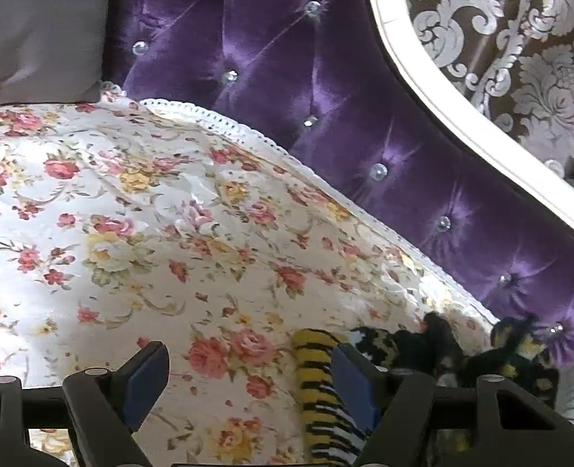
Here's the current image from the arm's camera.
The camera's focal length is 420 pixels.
How much distance separates the camera from point x=374, y=90, in cm? Just the number.
40.2
distance from camera to the bed at x=537, y=218, in cm? Just the number.
38.8
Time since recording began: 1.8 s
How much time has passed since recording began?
1.8 seconds have passed since recording began.
From the camera's point of view, is point x=171, y=258 more than 12 cm away? True or false?
true
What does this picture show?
It shows a bed with a floral cover and a purple tufted edge, with some dark patterned and striped cloth lying on it and black gripper parts in the foreground.
Point x=338, y=91 is further than the floral bedspread at x=32, y=218 by how much, in cm? Just the number.
20.0
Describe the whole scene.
A bed is covered with a pale sheet printed with pink and yellow flowers, next to a shiny purple padded panel with button-like studs. Some bunched-up cloth with dark patterns and yellow and black stripes lies on the bed. Black gripper parts show along the bottom of the view, and a brown and silvery patterned surface is in the top right corner.
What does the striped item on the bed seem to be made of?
Soft fabric
